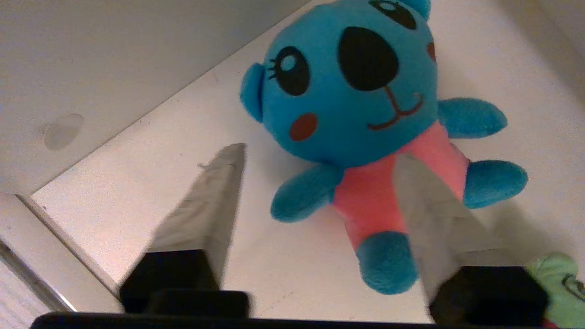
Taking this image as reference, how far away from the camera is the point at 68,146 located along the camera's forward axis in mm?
157

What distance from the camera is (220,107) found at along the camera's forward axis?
0.691 ft

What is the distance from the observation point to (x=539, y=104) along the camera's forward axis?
0.963ft

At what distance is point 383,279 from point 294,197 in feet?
0.204

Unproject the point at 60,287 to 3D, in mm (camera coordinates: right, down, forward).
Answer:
(-144, 73, 179)

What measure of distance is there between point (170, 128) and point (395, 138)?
0.145 m

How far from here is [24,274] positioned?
17.6 cm

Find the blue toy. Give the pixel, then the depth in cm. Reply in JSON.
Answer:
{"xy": [361, 114], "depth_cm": 14.6}

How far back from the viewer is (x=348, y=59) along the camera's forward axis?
142 millimetres

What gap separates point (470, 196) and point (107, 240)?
8.76 inches

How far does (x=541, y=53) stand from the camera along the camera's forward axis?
12.13 inches

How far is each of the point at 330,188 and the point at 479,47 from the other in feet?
0.775

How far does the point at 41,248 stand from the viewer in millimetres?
179

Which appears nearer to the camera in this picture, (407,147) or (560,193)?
(407,147)

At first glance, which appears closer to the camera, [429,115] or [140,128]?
[429,115]

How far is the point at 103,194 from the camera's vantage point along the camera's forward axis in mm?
186

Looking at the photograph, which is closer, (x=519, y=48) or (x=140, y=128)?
(x=140, y=128)

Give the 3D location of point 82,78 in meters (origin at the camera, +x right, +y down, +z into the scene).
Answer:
(-0.086, -0.036, 0.118)
